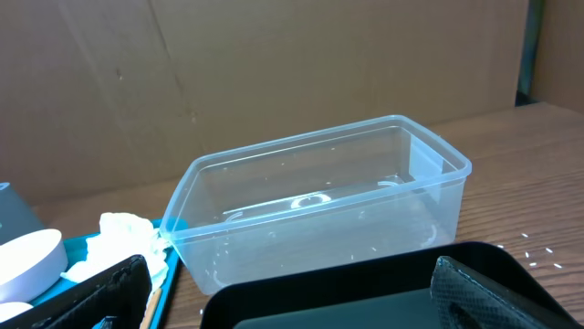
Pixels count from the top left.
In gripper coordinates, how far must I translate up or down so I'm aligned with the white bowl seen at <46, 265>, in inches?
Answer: 7.7 in down
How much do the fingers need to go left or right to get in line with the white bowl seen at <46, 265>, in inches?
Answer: 12.0 in left
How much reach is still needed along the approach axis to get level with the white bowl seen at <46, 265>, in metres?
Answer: 0.205 m
